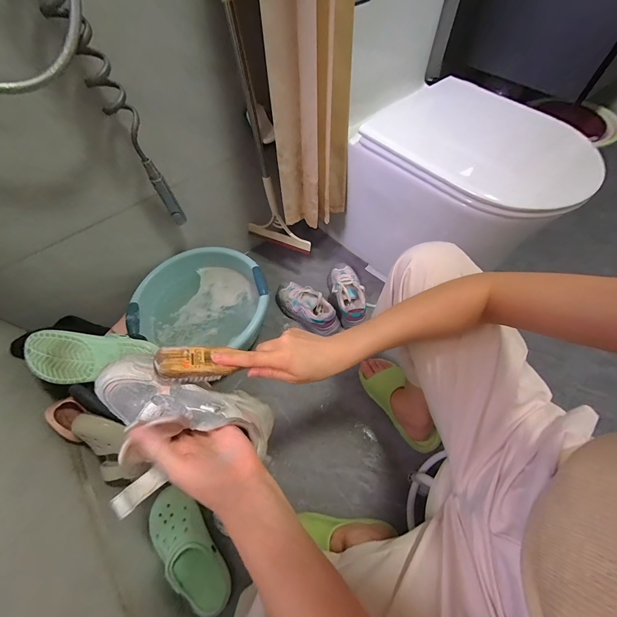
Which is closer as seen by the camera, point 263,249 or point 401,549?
point 401,549

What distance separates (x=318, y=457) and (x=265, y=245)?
71.9cm

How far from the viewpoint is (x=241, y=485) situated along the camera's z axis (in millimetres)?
268

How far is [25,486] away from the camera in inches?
18.05

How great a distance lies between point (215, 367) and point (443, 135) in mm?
1021

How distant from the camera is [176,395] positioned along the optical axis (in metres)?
0.324

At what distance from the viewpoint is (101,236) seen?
0.697 meters

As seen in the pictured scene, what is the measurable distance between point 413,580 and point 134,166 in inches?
34.65

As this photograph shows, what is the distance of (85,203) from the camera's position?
2.038 ft

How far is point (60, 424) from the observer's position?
0.567m

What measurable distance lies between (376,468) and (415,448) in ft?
0.356

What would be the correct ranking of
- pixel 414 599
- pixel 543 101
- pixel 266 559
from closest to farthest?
pixel 266 559 → pixel 414 599 → pixel 543 101

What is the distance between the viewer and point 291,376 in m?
0.363

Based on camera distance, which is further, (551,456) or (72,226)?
(72,226)

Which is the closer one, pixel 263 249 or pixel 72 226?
pixel 72 226

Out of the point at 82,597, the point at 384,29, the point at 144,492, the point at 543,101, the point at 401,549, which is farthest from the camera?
the point at 543,101

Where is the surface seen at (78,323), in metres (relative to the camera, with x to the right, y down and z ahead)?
(-0.630, 0.042, 0.763)

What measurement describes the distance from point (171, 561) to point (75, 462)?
0.280 meters

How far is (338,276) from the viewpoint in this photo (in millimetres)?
890

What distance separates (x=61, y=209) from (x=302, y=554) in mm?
765

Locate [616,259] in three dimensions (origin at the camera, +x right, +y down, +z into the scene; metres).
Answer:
(1.126, -0.181, 1.020)

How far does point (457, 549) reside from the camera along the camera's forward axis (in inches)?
15.15

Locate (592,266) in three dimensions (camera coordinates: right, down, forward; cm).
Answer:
(106.7, -15.7, 104.6)
